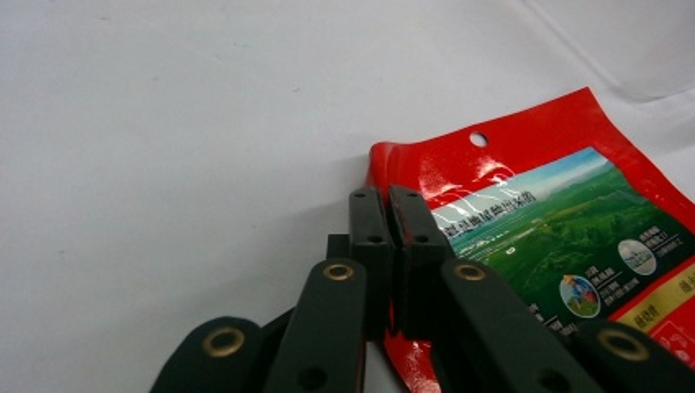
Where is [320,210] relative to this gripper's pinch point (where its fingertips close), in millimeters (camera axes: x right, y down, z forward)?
(-19, -3, 7)

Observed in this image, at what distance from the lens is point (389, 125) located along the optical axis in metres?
0.147

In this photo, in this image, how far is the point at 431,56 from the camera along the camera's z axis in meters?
0.177

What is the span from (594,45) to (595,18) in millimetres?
13

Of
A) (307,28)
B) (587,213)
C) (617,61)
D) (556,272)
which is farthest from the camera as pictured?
(617,61)

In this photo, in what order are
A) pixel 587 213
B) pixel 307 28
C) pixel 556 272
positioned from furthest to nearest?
1. pixel 307 28
2. pixel 587 213
3. pixel 556 272

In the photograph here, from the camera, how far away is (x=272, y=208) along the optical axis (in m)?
0.117

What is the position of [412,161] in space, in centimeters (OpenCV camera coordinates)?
(2.3, -1.3, 12.8)

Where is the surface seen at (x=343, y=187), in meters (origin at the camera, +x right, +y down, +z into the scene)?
(-0.002, -0.003, 0.127)

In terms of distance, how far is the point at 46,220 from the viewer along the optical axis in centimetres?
10.1

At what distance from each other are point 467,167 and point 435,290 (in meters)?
0.074

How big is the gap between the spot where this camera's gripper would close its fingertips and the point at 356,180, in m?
0.021

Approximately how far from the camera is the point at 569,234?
12.0cm

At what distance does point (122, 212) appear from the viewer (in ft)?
0.349

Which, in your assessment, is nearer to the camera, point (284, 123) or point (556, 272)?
point (556, 272)

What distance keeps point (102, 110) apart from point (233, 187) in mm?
55

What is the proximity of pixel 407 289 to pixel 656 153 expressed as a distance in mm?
178

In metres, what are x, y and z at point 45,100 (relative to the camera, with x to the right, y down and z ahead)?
(-0.103, -0.033, 0.120)

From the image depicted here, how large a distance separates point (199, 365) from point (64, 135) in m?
0.106

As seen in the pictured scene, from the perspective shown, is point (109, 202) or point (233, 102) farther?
point (233, 102)

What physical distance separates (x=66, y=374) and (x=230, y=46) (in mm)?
127

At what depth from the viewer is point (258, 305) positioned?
0.331 ft

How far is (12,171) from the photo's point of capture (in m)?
0.106

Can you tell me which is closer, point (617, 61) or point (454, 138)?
point (454, 138)

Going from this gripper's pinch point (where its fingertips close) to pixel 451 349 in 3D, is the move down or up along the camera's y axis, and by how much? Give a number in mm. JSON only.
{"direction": "down", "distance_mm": 21}

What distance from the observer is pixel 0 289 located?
90 mm

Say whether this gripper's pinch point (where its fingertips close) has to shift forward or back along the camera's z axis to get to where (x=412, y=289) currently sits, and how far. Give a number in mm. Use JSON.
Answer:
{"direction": "back", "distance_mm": 38}
